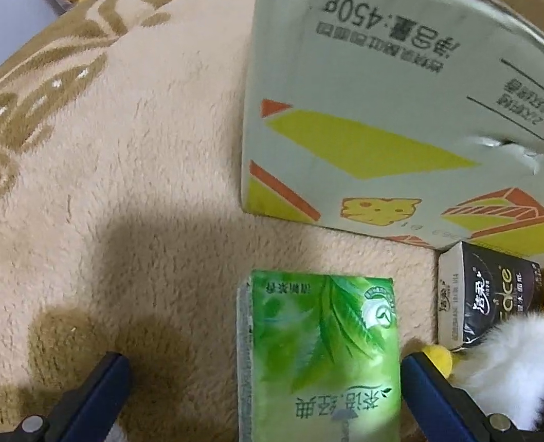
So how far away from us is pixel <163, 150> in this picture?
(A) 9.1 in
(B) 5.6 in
B
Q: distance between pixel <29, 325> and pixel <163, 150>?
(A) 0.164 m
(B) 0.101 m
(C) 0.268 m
B
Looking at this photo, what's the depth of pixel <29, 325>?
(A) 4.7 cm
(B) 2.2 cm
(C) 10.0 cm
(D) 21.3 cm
C
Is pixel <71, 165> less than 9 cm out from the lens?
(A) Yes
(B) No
B
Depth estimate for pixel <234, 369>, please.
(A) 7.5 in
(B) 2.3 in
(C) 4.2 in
C
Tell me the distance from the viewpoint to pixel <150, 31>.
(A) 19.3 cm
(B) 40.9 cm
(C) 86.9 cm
A
